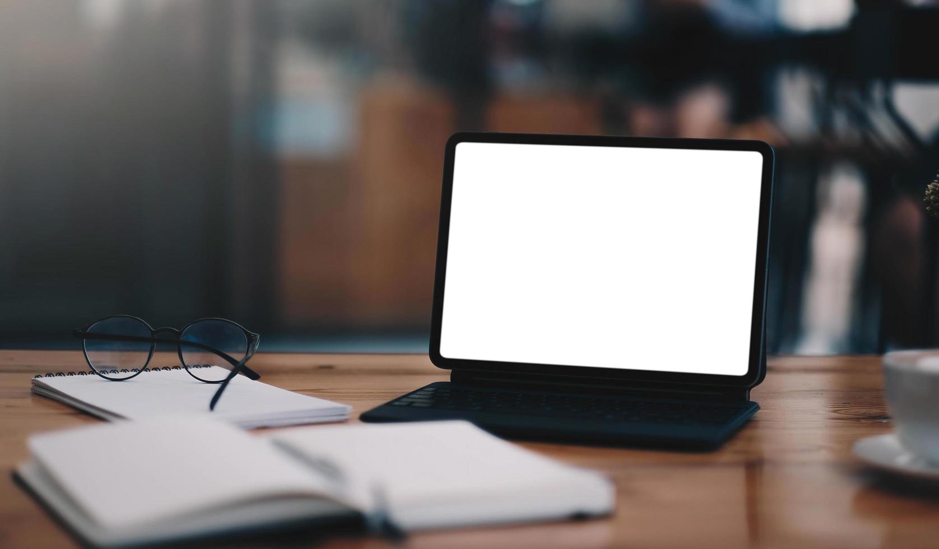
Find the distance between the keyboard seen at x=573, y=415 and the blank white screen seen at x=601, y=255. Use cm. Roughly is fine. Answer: Approx. 15 cm
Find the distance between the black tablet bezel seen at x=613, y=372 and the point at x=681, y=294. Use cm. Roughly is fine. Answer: Approx. 7 cm
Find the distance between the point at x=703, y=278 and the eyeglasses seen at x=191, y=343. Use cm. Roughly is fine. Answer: Approx. 38 cm
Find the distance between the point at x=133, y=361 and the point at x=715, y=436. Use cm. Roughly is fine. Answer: Approx. 44 cm
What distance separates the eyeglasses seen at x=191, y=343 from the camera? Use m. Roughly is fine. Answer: Approx. 1.00 m
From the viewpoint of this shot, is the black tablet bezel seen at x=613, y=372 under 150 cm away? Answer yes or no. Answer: Yes
